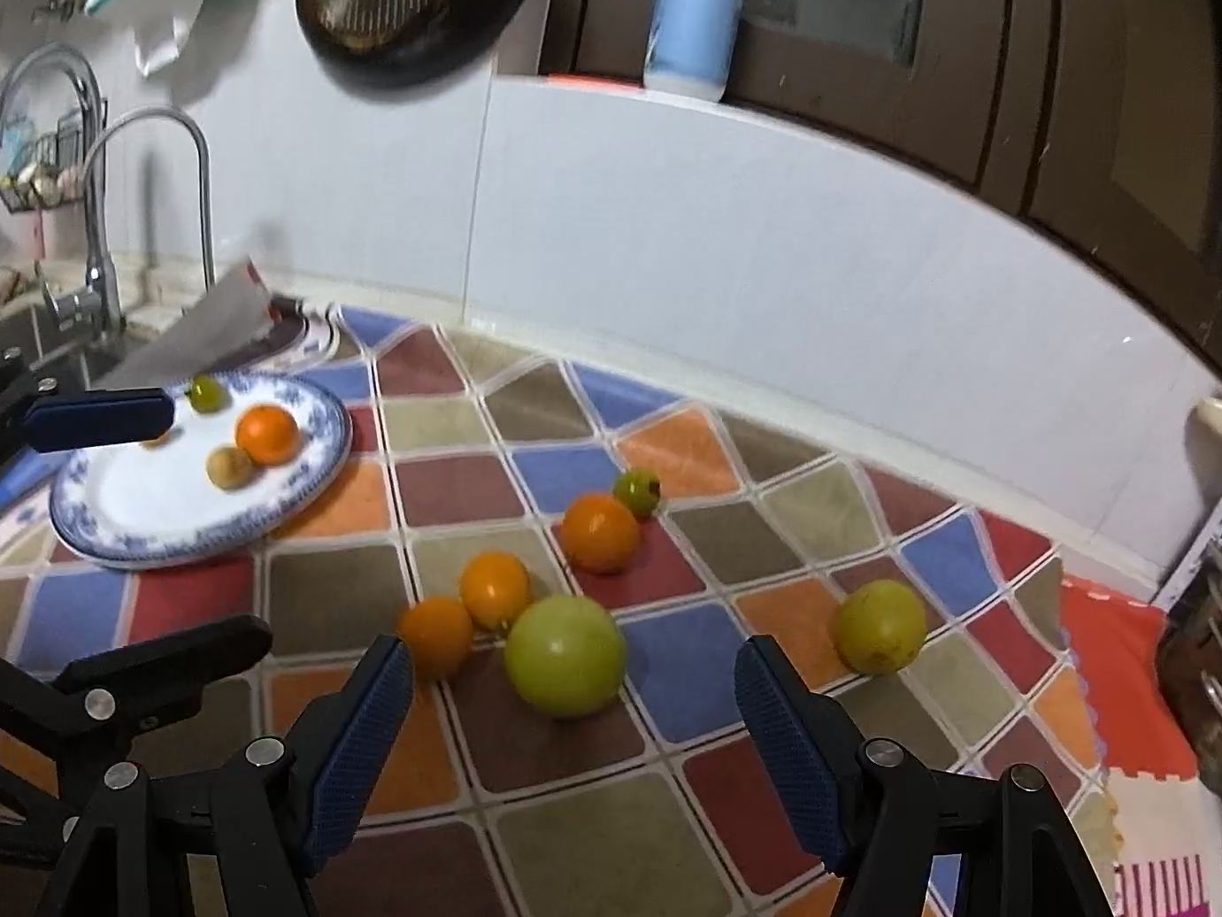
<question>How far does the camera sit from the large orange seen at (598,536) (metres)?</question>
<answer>It's roughly 0.256 metres from the lens.</answer>
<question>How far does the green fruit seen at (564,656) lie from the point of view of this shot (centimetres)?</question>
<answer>It's roughly 18.9 centimetres from the lens.</answer>
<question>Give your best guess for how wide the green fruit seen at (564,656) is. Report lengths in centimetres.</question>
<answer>I'd estimate 4.6 centimetres.</answer>
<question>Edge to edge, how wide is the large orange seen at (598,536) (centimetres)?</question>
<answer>About 3.9 centimetres.</answer>
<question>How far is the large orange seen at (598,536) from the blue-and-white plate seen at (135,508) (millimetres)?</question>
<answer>Approximately 266 millimetres.</answer>
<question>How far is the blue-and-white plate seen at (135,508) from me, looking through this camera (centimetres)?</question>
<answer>It's about 24.1 centimetres away.</answer>
